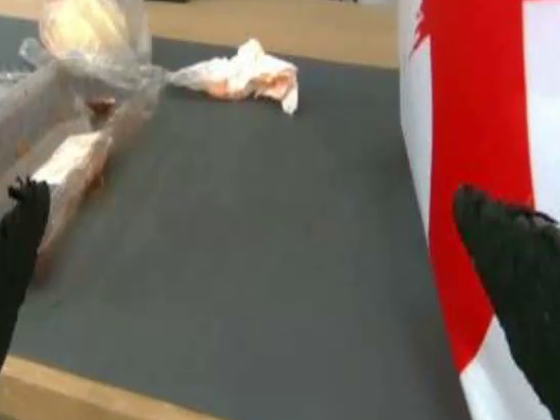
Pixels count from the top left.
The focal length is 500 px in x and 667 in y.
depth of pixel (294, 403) 21.4 centimeters, roughly.
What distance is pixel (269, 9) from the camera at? It's about 70.1 centimeters away.
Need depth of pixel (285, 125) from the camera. Its depth is about 40.8 centimeters.
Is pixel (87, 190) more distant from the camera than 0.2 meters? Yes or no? yes
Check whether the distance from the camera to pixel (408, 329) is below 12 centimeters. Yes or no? no
